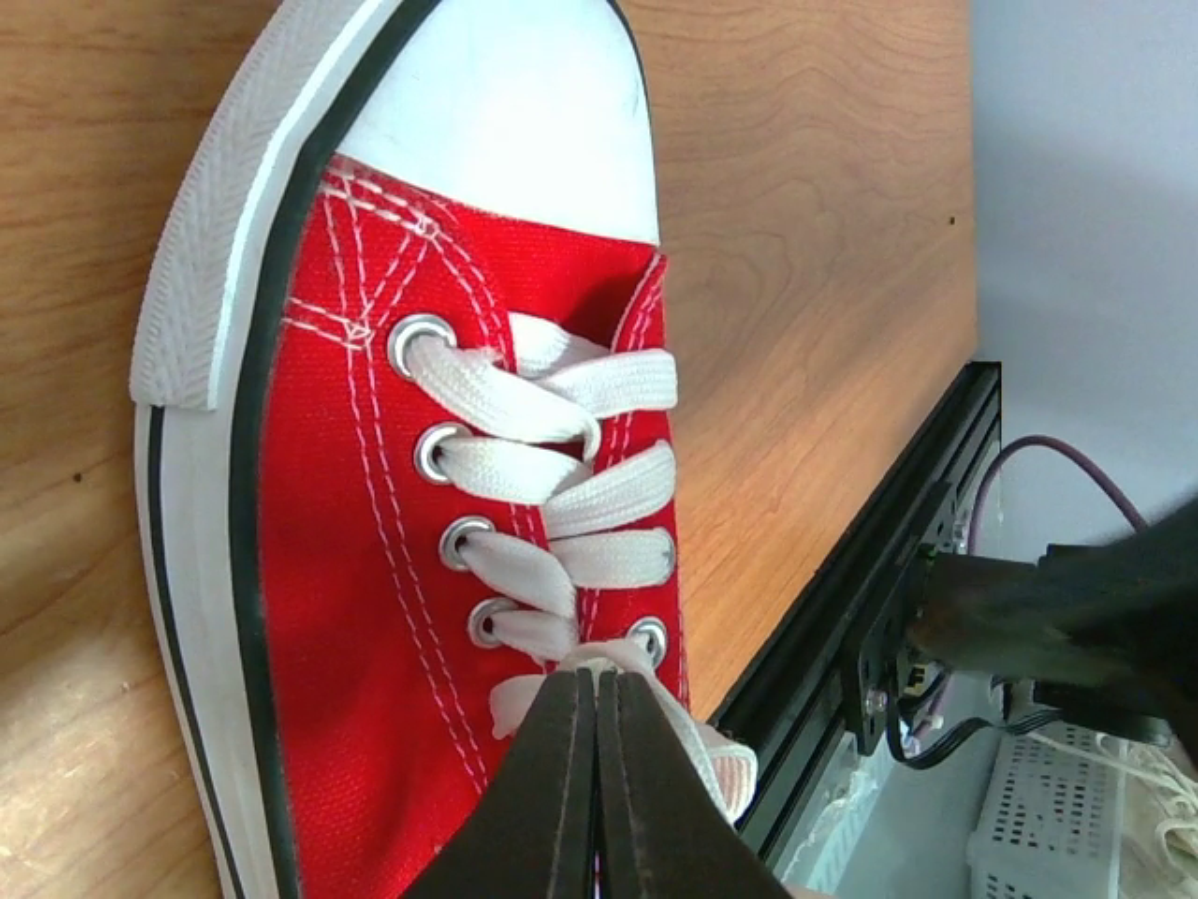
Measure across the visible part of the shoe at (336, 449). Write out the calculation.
Actual span ≈ 8.3 cm
Opposite edges: (138, 481), (674, 395)
Span in pixels = √((674 - 138)² + (481 - 395)²) = 543 px
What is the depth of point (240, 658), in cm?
9.5
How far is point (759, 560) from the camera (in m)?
0.28
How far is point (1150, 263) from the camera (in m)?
0.55
